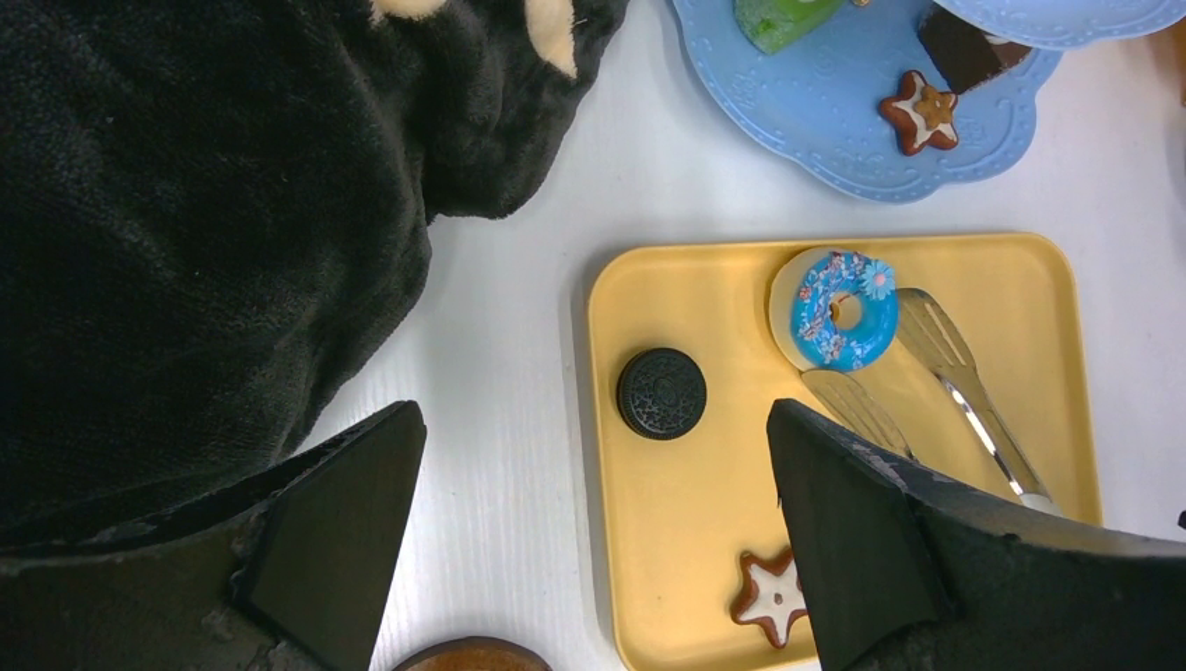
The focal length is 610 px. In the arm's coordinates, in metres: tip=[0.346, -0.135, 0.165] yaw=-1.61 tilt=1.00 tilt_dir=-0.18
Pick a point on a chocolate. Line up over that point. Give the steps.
Chocolate: pixel (969, 52)
Going straight down, the gripper lands at: (530, 406)
Error right in the picture ≈ 0.248 m
Error up in the picture ≈ 0.201 m
Picture right, in the arm's axes = (cos(yaw), sin(yaw)) = (cos(-1.61), sin(-1.61)) = (-0.039, -0.999)
Picture up, in the arm's axes = (-sin(yaw), cos(yaw)) = (0.999, -0.039)
Move = error right · picture right + error up · picture up = 0.248 · (-0.039, -0.999) + 0.201 · (0.999, -0.039) = (0.191, -0.256) m
Target = tip + move = (0.346, -0.135) + (0.191, -0.256) = (0.537, -0.391) m
Length of the move = √(0.191² + (-0.256)²) = 0.319 m
Lined up before the move (within 0.02 m)? 0.319 ≥ 0.02, so no
